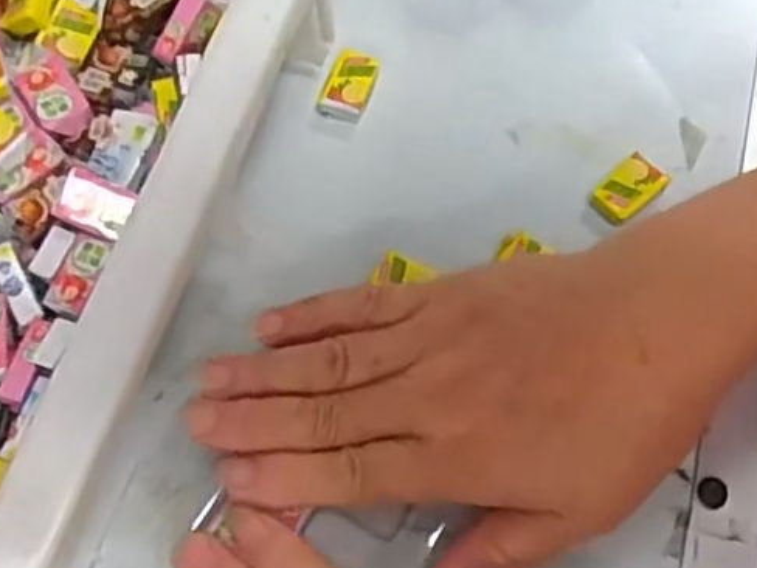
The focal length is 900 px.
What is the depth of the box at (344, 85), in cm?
35.1
